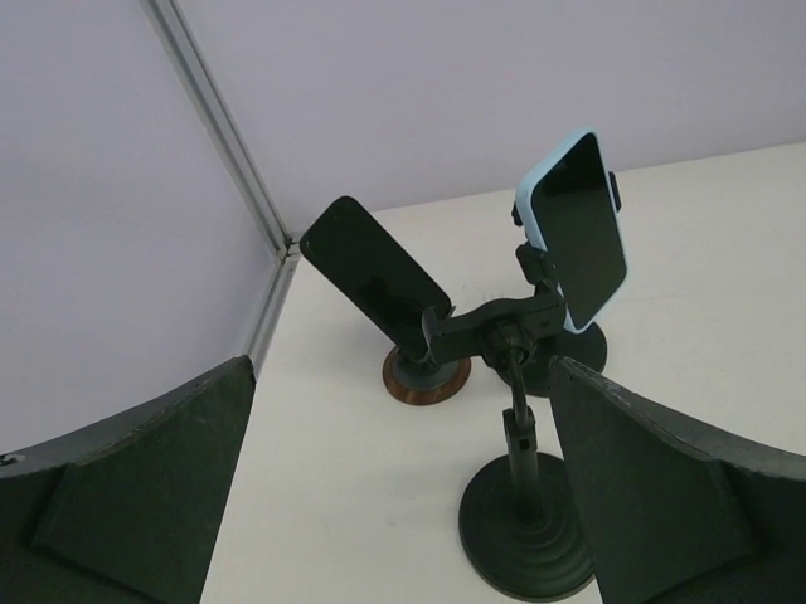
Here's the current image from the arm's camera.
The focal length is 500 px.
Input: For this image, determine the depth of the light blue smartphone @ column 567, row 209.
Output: Maybe 0.325 m.
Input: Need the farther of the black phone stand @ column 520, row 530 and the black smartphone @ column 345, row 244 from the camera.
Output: The black smartphone is more distant.
